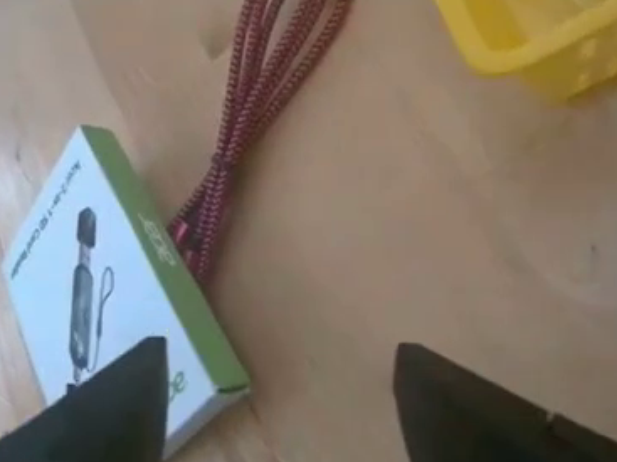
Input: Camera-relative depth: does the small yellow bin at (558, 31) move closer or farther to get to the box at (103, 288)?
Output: Farther.
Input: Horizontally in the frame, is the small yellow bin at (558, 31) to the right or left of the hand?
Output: Right.
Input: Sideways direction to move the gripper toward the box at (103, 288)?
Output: Left.
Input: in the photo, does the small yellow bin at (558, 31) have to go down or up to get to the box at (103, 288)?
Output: Down.
